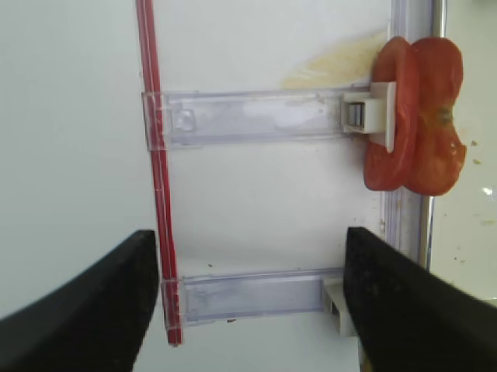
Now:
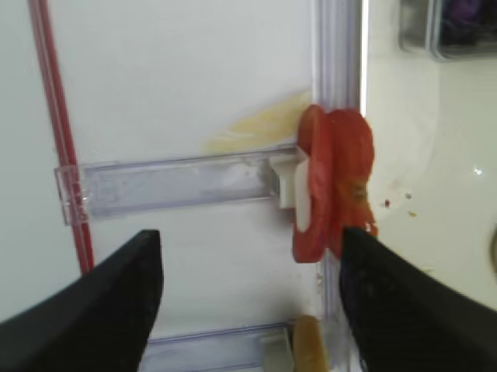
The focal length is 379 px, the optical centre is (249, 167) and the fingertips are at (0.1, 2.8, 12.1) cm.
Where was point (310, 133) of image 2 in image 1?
[391, 65]
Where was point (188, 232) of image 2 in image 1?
[259, 168]
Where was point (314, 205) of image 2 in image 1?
[398, 128]
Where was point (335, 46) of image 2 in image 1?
out of view
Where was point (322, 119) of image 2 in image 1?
[407, 47]
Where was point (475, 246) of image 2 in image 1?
out of view
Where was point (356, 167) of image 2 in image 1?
[444, 88]
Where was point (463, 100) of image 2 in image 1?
out of view
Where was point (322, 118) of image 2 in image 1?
[406, 46]
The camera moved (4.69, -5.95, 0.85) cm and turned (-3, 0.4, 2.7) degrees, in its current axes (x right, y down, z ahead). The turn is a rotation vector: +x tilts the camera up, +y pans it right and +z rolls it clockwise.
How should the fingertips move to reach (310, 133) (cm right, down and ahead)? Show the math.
In image 1: (391, 65)
Lens distortion: small
Corrected for the turn = (391, 65) rotated by (3, -0.4, -2.7) degrees = (385, 37)
Shift in y = 37 − 133 = -96 px
Pixels from centre = 37 − 167 = -130 px
Depth = (focal length × move down − pixels from centre × move ahead) ÷ shift = (379 × (-5.95) − (-130) × 0.85) ÷ (-96) = (-2255.05 − (-110.5)) ÷ (-96) = -2144.55 ÷ (-96) = 22.3 cm
Right of the camera = (x − centre x) × depth ÷ focal length = (310 − 249) × 22.3 ÷ 379 = 3.6 cm
Down from the camera = (y − centre y) × depth ÷ focal length = (133 − 167) × 22.3 ÷ 379 = -2.0 cm
Offset = (right, down, depth) − fingertips = (3.6, -2.0, 22.3) − (0.1, 2.8, 12.1) = (3.5, -4.8, 10.2) cm
Would the fingertips close on that exact spot? no
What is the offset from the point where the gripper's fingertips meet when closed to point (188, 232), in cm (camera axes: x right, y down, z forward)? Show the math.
In image 1: (259, 168)
Lens distortion: small
Corrected for the turn = (259, 168) rotated by (3, -0.4, -2.7) degrees = (256, 148)
Shift in y = 148 − 232 = -84 px
Pixels from centre = 148 − 167 = -19 px
Depth = (focal length × move down − pixels from centre × move ahead) ÷ shift = (379 × (-5.95) − (-19) × 0.85) ÷ (-84) = (-2255.05 − (-16.15)) ÷ (-84) = -2238.9 ÷ (-84) = 26.7 cm
Right of the camera = (x − centre x) × depth ÷ focal length = (188 − 249) × 26.7 ÷ 379 = -4.3 cm
Down from the camera = (y − centre y) × depth ÷ focal length = (232 − 167) × 26.7 ÷ 379 = 4.6 cm
Offset = (right, down, depth) − fingertips = (-4.3, 4.6, 26.7) − (0.1, 2.8, 12.1) = (-4.4, 1.8, 14.6) cm
Would the fingertips close on that exact spot? no
